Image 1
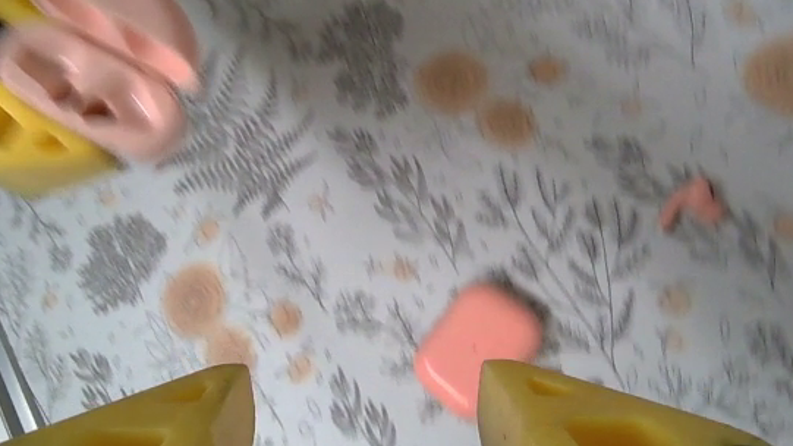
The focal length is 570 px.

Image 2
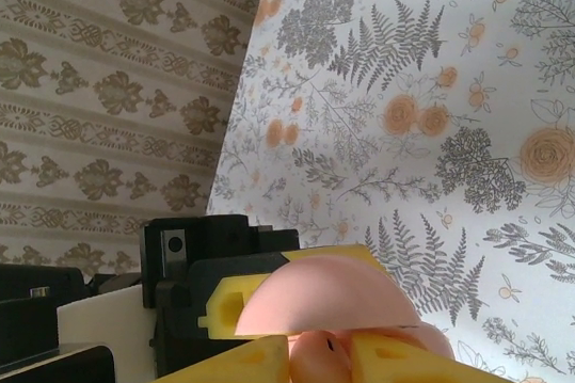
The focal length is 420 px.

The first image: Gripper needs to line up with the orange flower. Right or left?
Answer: left
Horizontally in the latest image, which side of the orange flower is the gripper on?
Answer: left
